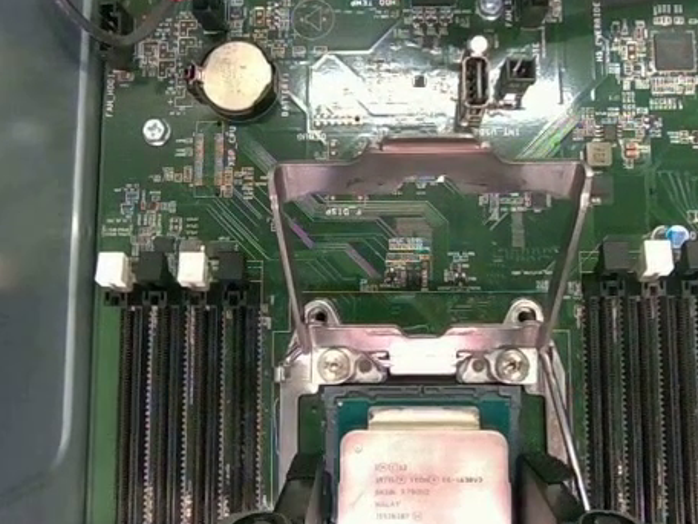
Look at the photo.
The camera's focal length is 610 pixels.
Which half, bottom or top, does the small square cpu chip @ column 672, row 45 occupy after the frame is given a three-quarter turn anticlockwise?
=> bottom
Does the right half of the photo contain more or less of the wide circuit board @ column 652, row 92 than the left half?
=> more
